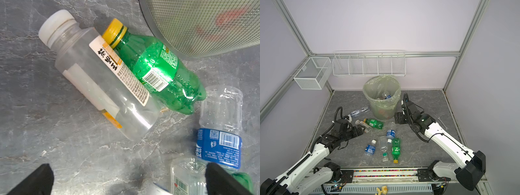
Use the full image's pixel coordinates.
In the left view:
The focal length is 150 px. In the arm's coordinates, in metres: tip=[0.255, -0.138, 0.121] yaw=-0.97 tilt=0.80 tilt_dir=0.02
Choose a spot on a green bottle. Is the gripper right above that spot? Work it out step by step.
Green bottle: pixel (160, 69)
Where the gripper would land: (79, 145)
Offset right in the image: about 0.077 m
Offset up in the image: about 0.084 m
Image right, in the arm's axes = (cos(yaw), sin(yaw)) = (cos(-0.97), sin(-0.97)) = (0.565, -0.825)
Image up, in the arm's axes = (-sin(yaw), cos(yaw)) = (0.825, 0.565)
Move = offset right * image right + offset up * image up = 0.077 * (0.565, -0.825) + 0.084 * (0.825, 0.565) = (0.113, -0.016) m
Target = tip + move = (0.255, -0.138) + (0.113, -0.016) = (0.368, -0.154) m
Distance to move = sqrt(0.113^2 + (-0.016)^2) = 0.114 m
Lined up (within 0.02 m)? 0.114 >= 0.02, so no
